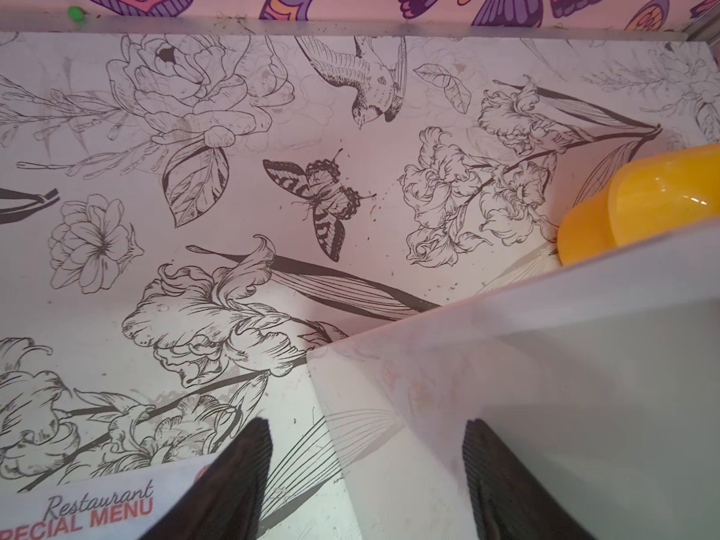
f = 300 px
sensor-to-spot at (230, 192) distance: 238 mm
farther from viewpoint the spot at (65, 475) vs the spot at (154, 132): The spot at (154, 132)
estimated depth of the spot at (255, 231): 236 mm
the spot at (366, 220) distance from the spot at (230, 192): 109 mm
